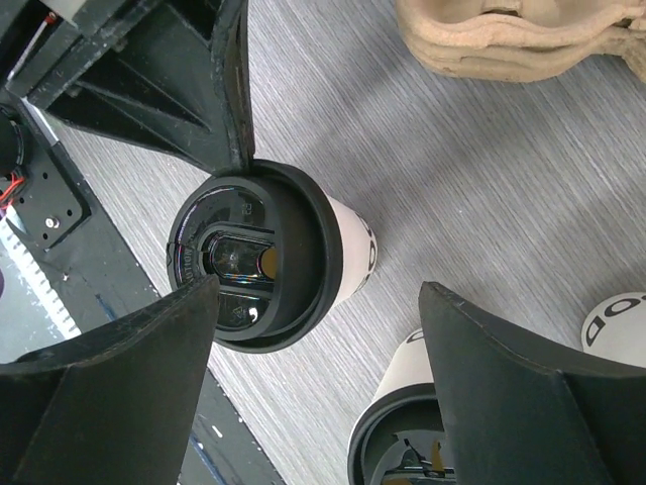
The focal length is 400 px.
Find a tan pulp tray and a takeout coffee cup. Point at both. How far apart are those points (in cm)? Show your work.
Tan pulp tray: at (517, 40), depth ≈ 17.1 cm
Takeout coffee cup: at (290, 253), depth ≈ 15.2 cm
Difference across the image ≈ 13.4 cm
Depth difference = 17.1 - 15.2 = 1.9 cm
Distance = √(difference across the image² + depth difference²) = √(13.4² + 1.9²) = 13.5 cm
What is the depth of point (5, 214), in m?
0.38
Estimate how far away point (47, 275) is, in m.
0.38
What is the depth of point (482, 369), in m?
0.09
